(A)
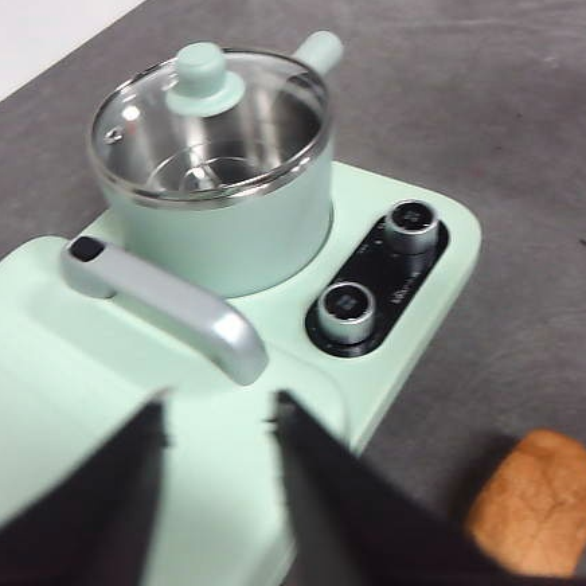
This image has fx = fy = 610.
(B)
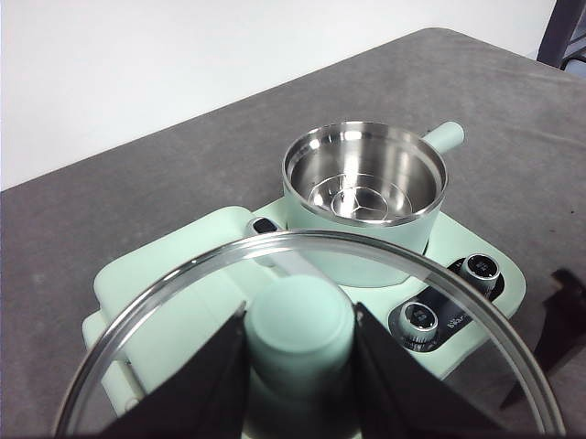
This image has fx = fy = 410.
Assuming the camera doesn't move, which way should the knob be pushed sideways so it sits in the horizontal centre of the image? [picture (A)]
Right.
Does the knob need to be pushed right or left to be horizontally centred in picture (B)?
Left.
